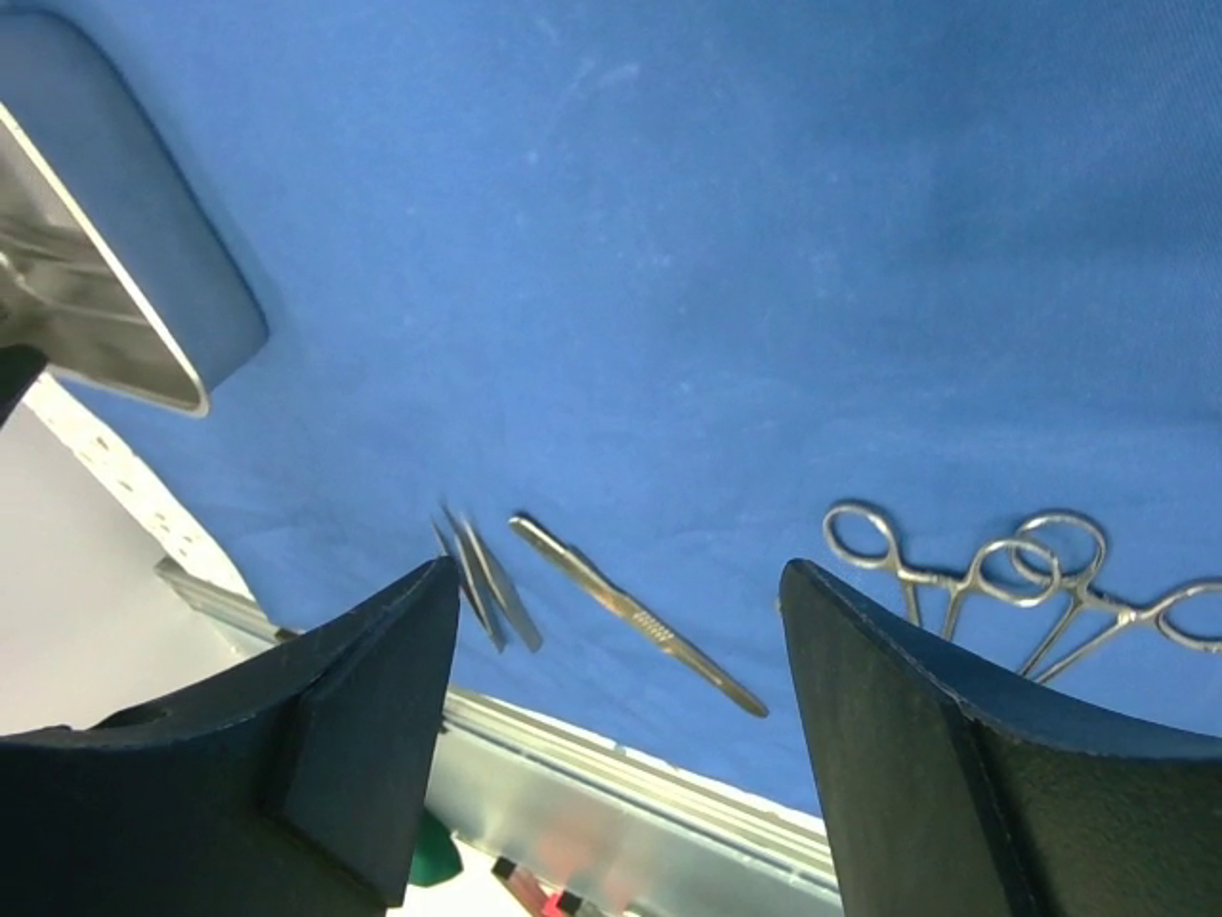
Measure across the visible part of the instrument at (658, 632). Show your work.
Physical span ≈ 15.7 cm
Opposite edges: (515, 516), (759, 715)
Apparent span = √((759 − 515)² + (715 − 516)²) = 315 px
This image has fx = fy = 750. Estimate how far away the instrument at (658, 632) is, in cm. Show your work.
Distance from the camera = focal length × physical span ÷ apparent span = 750 × 15.7 ÷ 315 = 37.4 cm
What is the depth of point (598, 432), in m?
0.28
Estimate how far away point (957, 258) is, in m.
0.17
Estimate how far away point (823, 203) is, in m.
0.18
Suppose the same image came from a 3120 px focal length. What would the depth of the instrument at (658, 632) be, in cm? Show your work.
Distance from the camera = focal length × physical span ÷ apparent span = 3120 × 15.7 ÷ 315 = 155.5 cm
